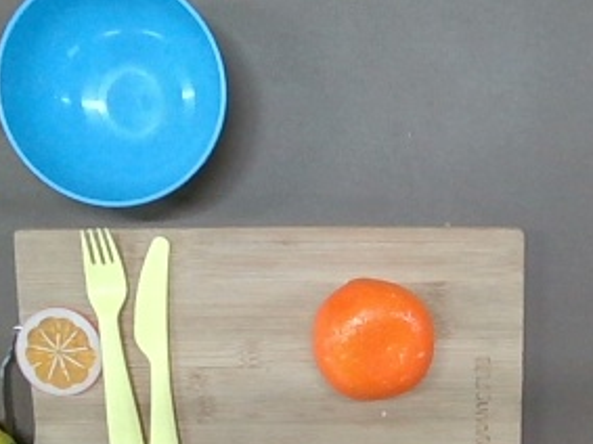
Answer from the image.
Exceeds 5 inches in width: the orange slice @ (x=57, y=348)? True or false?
false
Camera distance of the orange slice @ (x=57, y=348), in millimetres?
~527 millimetres
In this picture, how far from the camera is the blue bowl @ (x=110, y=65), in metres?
~0.503 metres
